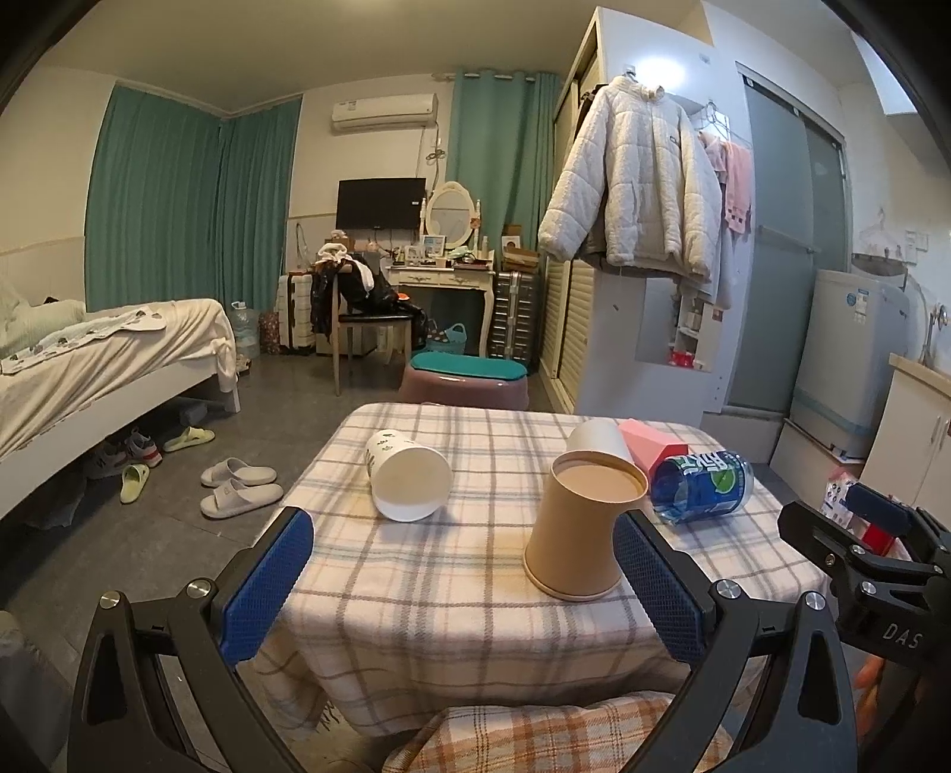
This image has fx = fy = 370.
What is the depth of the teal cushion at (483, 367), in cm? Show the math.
Actual size ≈ 31.4 cm
Edge pixels: (411, 359), (527, 373)
Apparent size = √((527 − 411)² + (373 − 359)²) = 117 px
Depth = focal length × actual size ÷ apparent size = 370 × 31.4 ÷ 117 = 99.3 cm
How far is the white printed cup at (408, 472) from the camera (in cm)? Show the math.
Actual size ≈ 7.0 cm
Edge pixels: (370, 481), (449, 464)
Apparent size = √((449 − 370)² + (481 − 464)²) = 81 px
Depth = focal length × actual size ÷ apparent size = 370 × 7.0 ÷ 81 = 32.0 cm
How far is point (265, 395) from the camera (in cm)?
192.4
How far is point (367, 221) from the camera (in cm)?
262.7
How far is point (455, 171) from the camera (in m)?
2.439
